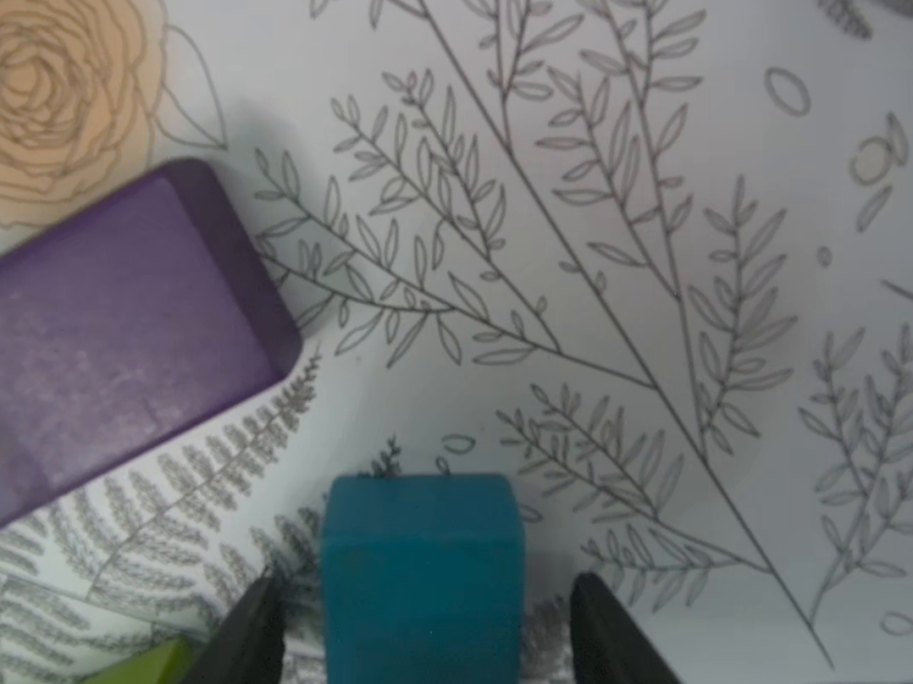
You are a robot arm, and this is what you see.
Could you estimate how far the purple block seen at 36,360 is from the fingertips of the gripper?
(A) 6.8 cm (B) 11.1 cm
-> A
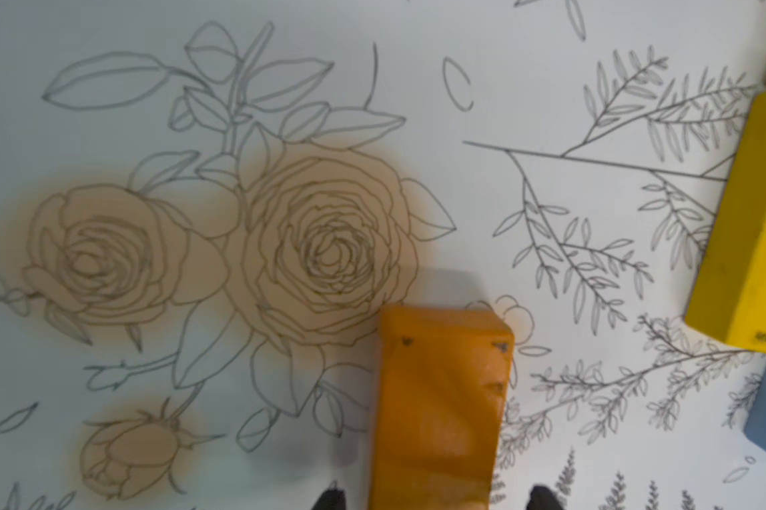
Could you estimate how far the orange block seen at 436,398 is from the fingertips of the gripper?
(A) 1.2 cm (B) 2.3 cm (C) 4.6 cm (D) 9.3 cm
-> B
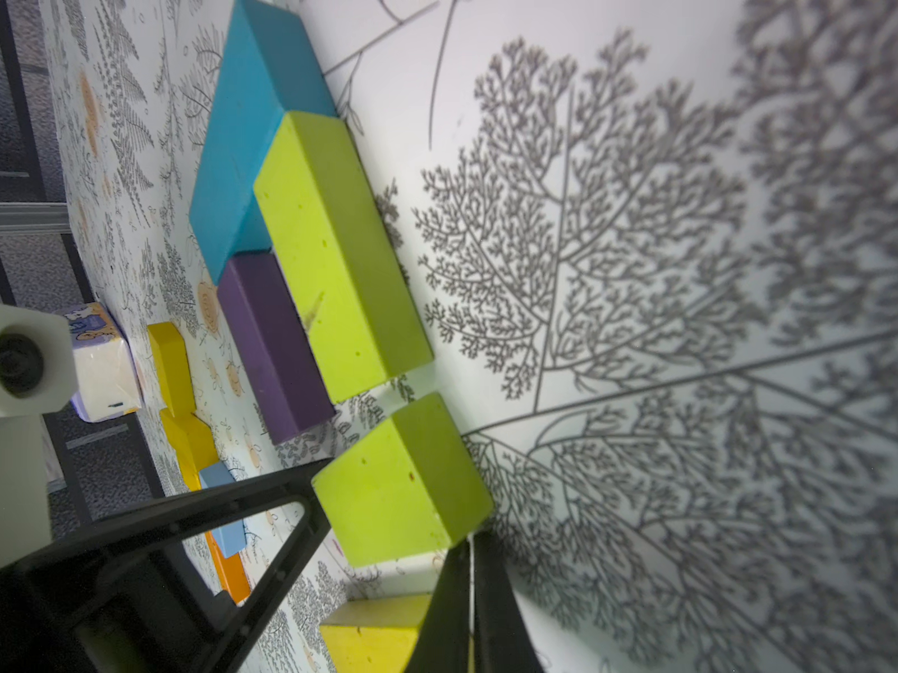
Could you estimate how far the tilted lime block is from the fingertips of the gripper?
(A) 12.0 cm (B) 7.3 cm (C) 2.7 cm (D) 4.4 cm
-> C
